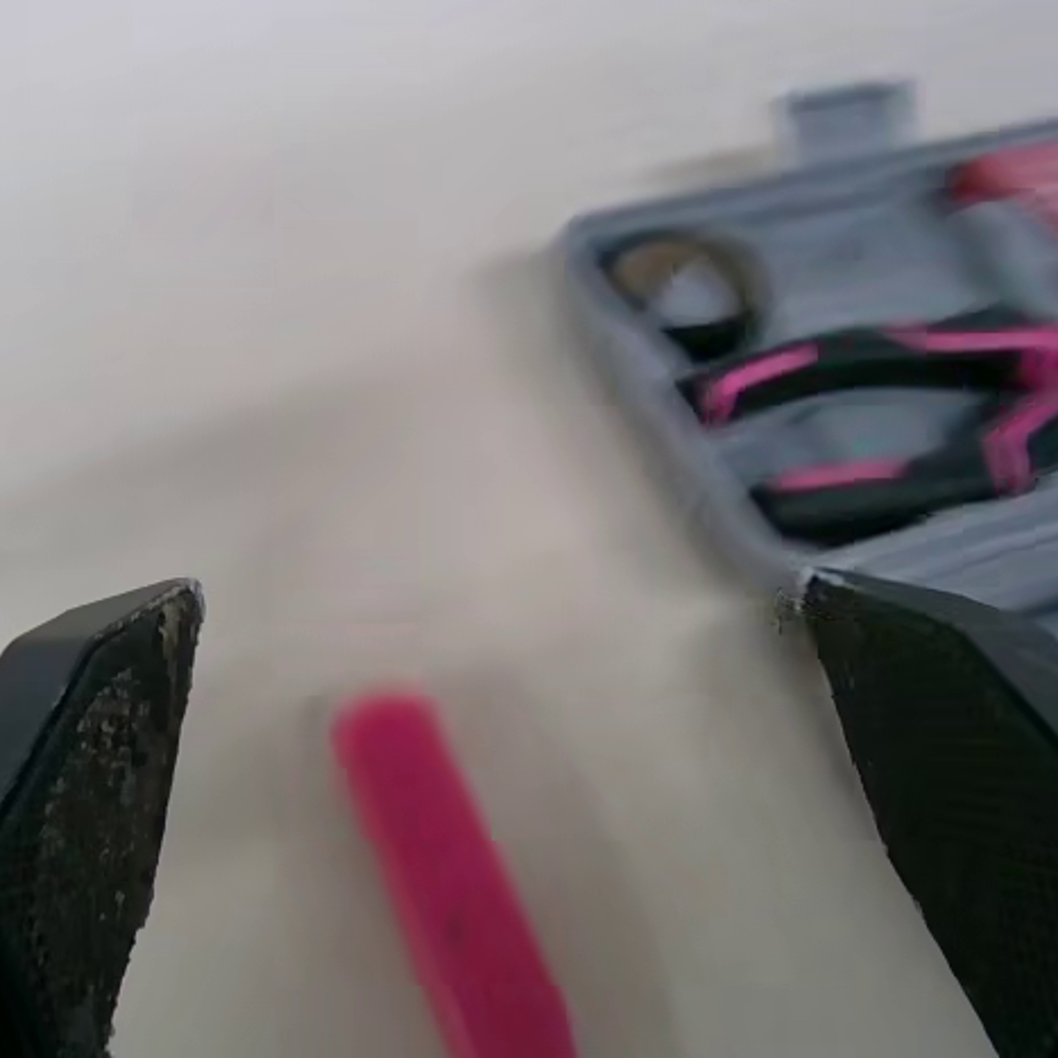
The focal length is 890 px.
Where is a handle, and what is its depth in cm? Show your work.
Location: (442, 898)
Edge pixels: (392, 910), (502, 861)
Apparent size = sqrt((502 - 392)^2 + (910 - 861)^2) = 120 px
Actual size: about 1.9 cm
Distance from the camera = focal length * actual size / apparent size = 890 * 1.9 / 120 = 14.1 cm
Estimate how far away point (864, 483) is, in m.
0.173
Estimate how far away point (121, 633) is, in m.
0.078
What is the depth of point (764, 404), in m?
0.186
